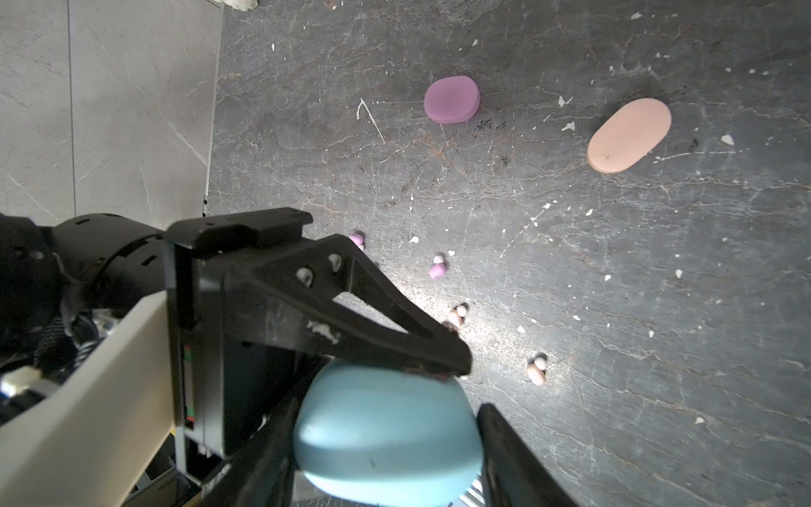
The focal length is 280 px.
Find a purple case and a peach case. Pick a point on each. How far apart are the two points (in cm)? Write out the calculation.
Purple case: at (451, 99), depth ≈ 30.5 cm
Peach case: at (628, 133), depth ≈ 23.8 cm
Offset in the image plane ≈ 14.8 cm
Depth offset = 30.5 - 23.8 = 6.7 cm
Distance = √(offset in the image plane² + depth offset²) = √(14.8² + 6.7²) = 16.2 cm
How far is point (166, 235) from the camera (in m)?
0.090
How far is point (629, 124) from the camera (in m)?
0.237
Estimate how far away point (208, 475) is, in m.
0.117
